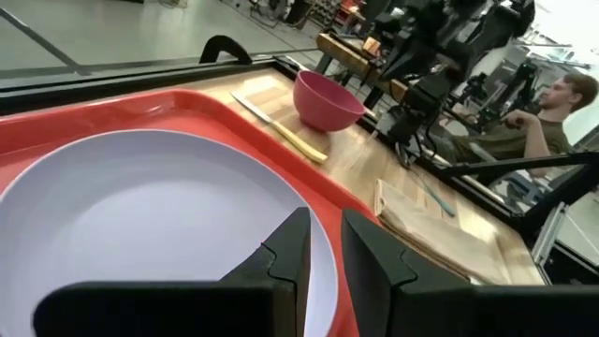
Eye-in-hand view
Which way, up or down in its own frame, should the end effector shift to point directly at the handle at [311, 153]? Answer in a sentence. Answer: In the gripper's own frame, pointing straight at the handle at [311, 153] requires the gripper to move down.
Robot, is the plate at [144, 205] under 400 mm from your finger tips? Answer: yes
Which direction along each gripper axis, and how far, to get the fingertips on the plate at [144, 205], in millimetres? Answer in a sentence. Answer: Using the gripper's own axes, the move from the fingertips to the plate at [144, 205] is 150 mm to the left, 65 mm down and 145 mm forward.
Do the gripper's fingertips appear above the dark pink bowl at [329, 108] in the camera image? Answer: No.
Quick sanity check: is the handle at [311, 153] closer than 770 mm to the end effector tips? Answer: yes
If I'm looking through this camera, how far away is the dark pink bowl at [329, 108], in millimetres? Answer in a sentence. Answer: The camera is 534 mm from the dark pink bowl at [329, 108].
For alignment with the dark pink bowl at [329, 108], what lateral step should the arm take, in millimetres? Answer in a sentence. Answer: It's 38 mm to the right.
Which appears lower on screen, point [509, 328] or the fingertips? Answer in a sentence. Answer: In the camera image, point [509, 328] appears lower than the fingertips.
